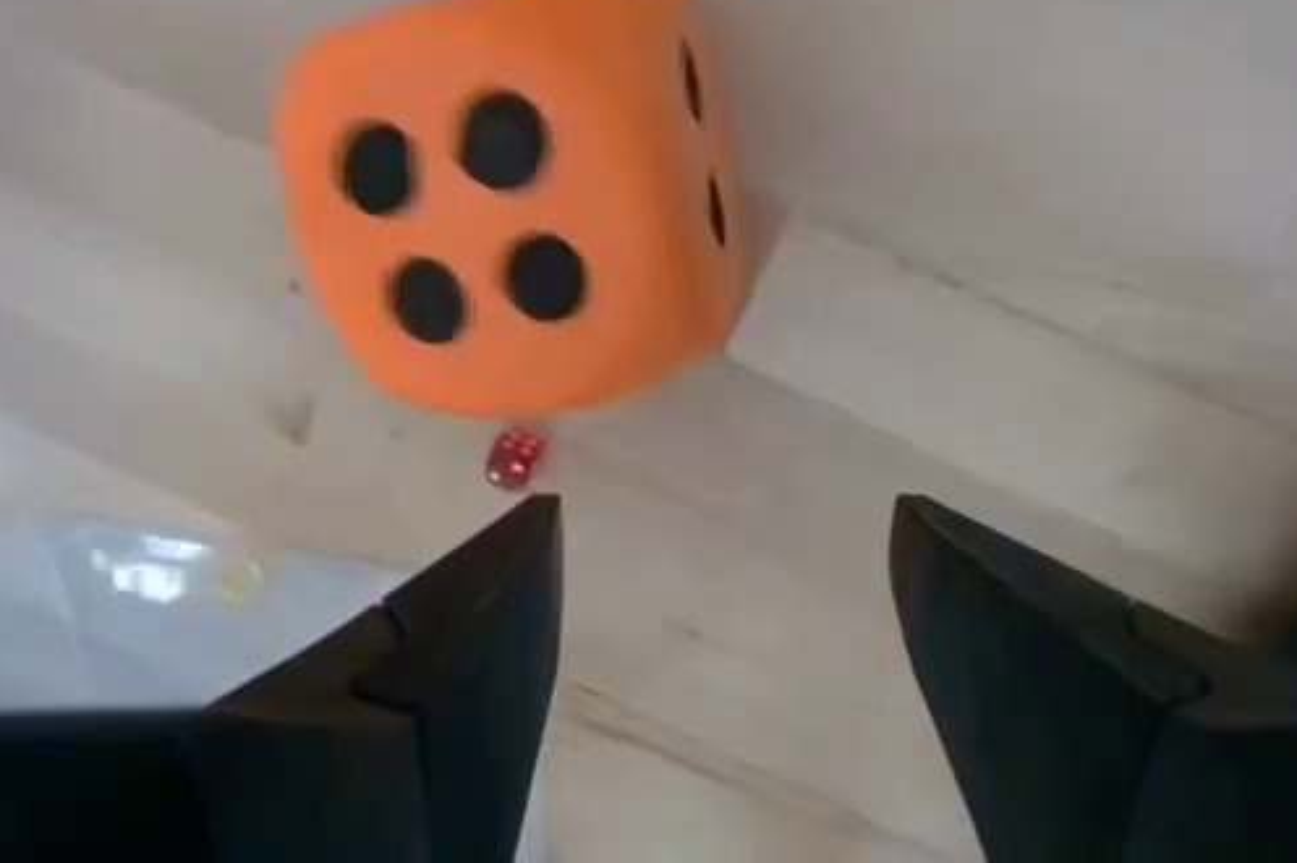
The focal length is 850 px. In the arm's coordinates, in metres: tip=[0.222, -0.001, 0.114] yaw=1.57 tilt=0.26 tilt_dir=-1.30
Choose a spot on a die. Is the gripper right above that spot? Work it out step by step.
Die: at (500, 134)
Going straight down, the gripper lands at: (821, 260)
Gap right in the image ≈ -0.053 m
Gap up in the image ≈ 0.041 m
Image right, in the arm's axes = (cos(yaw), sin(yaw)) = (cos(1.57), sin(1.57)) = (0.001, 1.000)
Image up, in the arm's axes = (-sin(yaw), cos(yaw)) = (-1.000, 0.001)
Move = gap right * image right + gap up * image up = -0.053 * (0.001, 1.000) + 0.041 * (-1.000, 0.001) = (-0.041, -0.053) m
Goal = tip + move = (0.222, -0.001) + (-0.041, -0.053) = (0.181, -0.054) m
Distance to move = sqrt((-0.041)^2 + (-0.053)^2) = 0.067 m
Lined up (within 0.02 m)? 0.067 >= 0.02, so no
